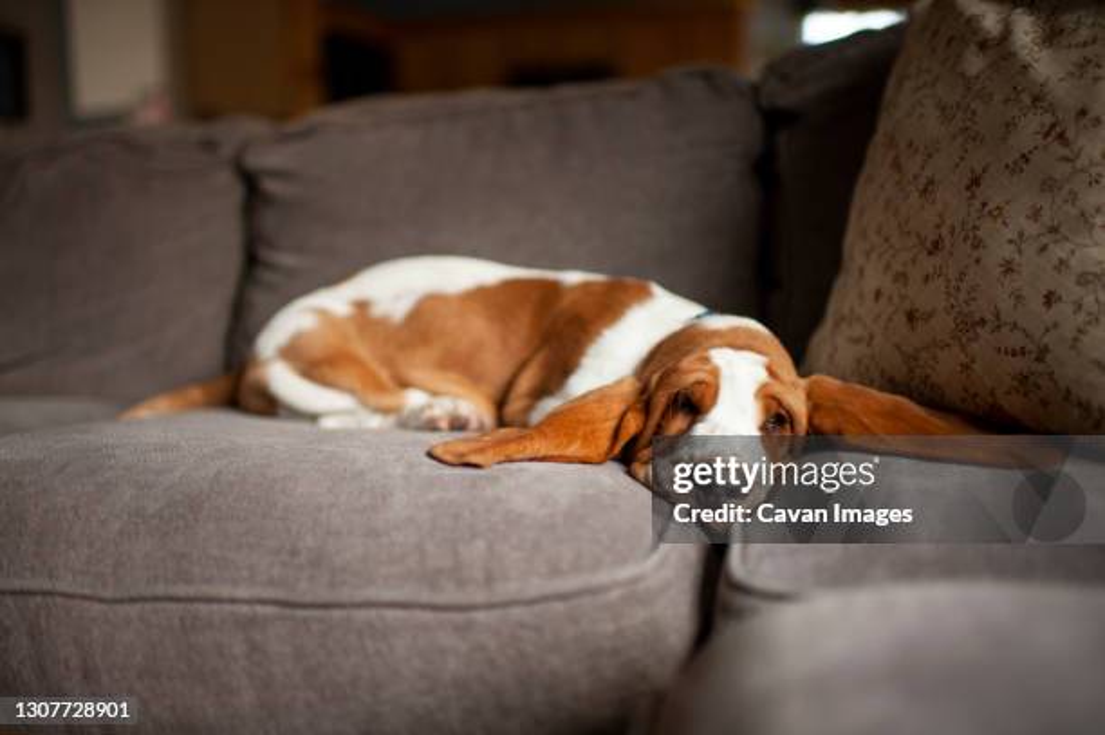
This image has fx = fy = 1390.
1. How far off is the spot at pixel (1060, 24) from the gray couch cushion located at (519, 186) (feet)? Round it. Reply in plain English.
Straight line: 2 feet.
2. What distance is the gray couch cushion located at (519, 186) from the camera at (feet)? Round it. Reply in plain English.
Estimated at 6 feet.
3. Is the spot at pixel (506, 255) less than 7 feet from the camera? Return a boolean.
true
4. Which has the lower depth value, the spot at pixel (1060, 24) or the spot at pixel (410, 158)? Reply in plain English.
The spot at pixel (1060, 24), I think.
5. In this picture, how far from the camera is the spot at pixel (596, 306) (feet)? Round it. Reply in plain English.
About 5 feet from the camera.
